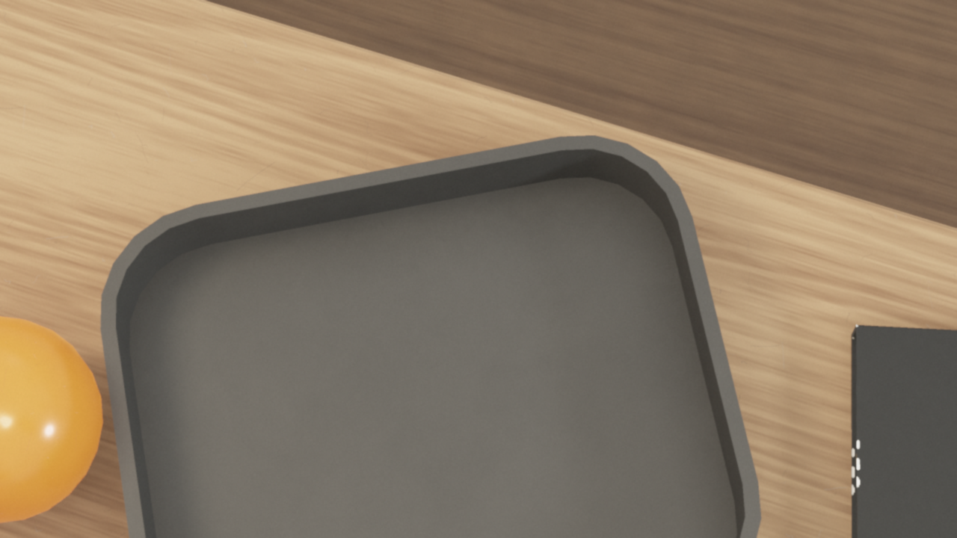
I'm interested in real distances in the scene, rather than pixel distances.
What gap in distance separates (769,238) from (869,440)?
0.094m

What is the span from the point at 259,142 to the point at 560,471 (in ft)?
0.607

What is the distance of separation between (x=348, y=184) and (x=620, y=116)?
1.041 metres

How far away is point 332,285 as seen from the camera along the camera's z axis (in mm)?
805

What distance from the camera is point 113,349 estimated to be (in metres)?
0.767

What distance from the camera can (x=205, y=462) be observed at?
782 mm

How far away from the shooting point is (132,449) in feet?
2.473

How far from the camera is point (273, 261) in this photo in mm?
809

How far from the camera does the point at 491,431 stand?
78.4 cm

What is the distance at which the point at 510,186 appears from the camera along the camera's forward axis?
32.14 inches

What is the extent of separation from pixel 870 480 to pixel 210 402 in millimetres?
255

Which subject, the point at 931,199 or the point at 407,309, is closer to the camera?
the point at 407,309

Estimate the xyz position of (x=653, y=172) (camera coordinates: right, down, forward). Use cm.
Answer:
(6.8, -3.8, 78.7)

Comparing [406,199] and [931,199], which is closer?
[406,199]

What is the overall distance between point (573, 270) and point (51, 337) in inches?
8.07

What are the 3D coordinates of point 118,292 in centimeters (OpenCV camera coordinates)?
(-13.8, 0.9, 77.5)

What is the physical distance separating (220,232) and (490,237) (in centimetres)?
10.8

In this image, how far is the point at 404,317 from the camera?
2.625ft

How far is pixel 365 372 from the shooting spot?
0.793 meters

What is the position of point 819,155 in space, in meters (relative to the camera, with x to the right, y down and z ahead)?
(0.302, -0.101, 1.793)
